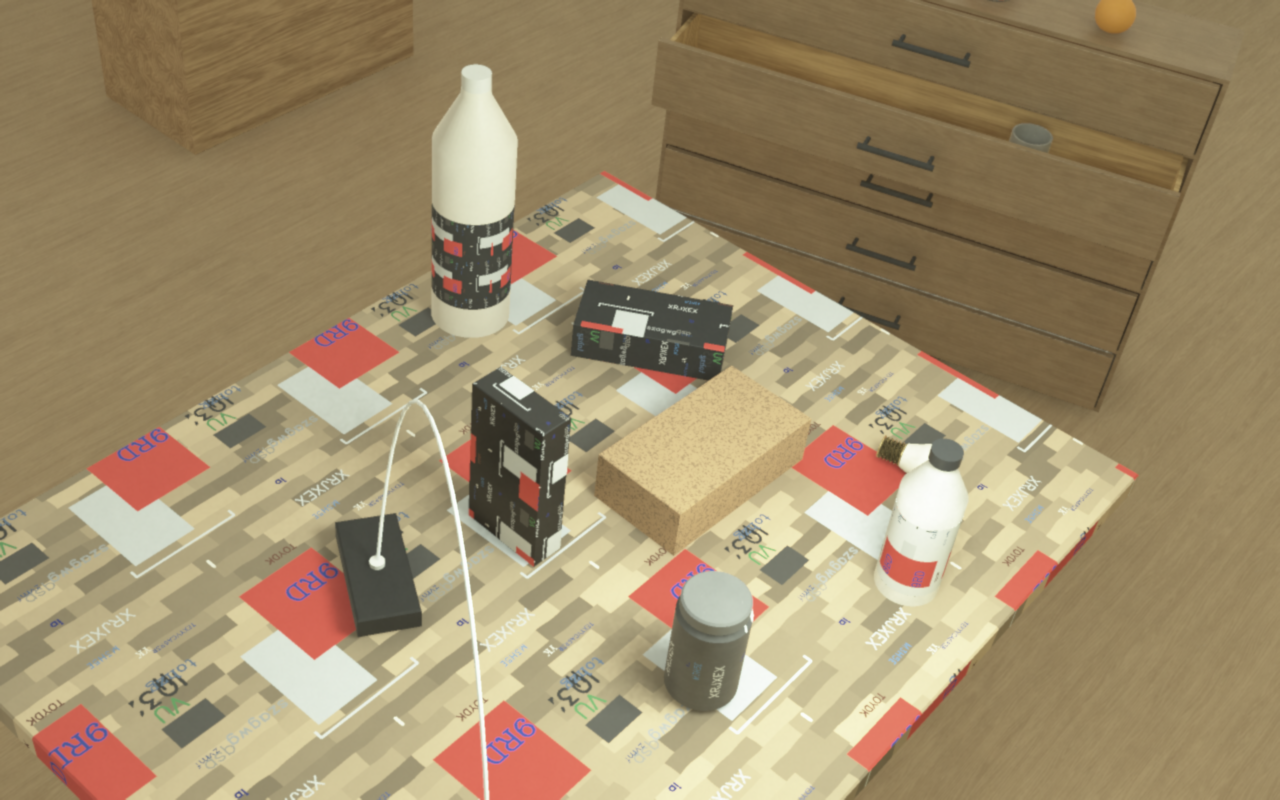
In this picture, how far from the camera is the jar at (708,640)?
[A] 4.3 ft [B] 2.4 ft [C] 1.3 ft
[A]
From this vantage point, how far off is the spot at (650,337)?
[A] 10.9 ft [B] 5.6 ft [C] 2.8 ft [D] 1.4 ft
[B]
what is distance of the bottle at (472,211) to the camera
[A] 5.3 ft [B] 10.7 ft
[A]
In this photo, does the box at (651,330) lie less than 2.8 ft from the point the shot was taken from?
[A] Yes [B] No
[B]
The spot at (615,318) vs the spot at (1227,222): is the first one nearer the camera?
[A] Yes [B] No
[A]
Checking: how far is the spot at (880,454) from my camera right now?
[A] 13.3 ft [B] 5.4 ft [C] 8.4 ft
[B]
